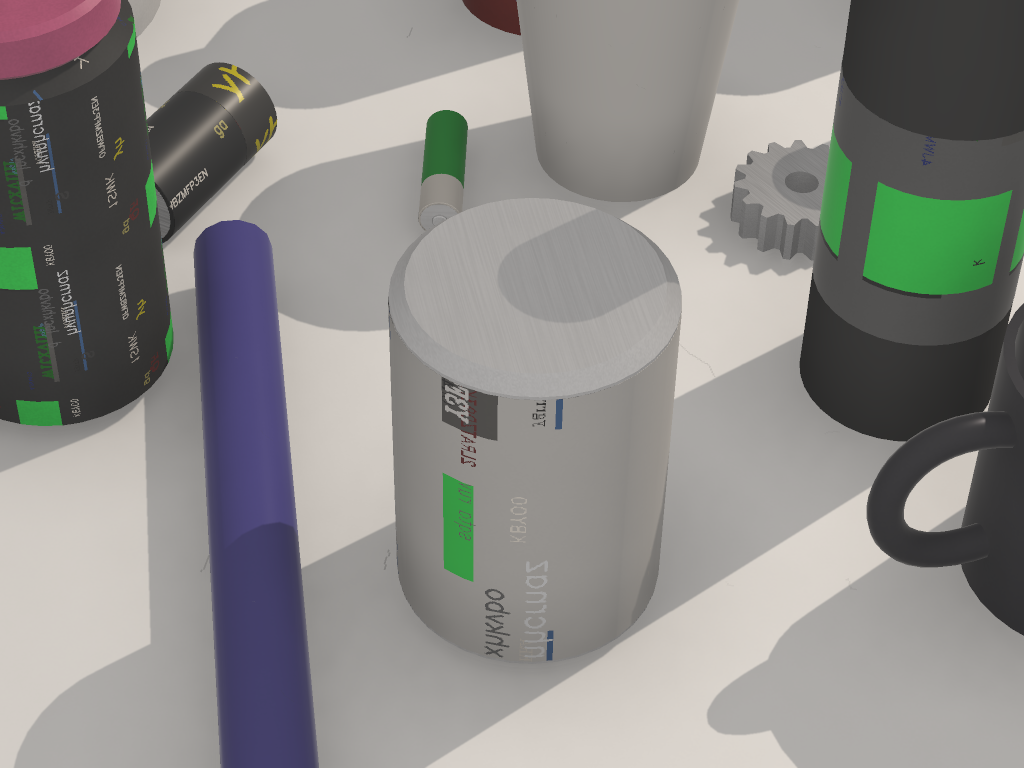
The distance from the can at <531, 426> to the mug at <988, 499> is 14.4 cm.
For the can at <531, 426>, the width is 7.2 cm.
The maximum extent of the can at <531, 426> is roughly 12.6 cm.
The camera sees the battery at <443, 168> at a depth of 75.0 cm.
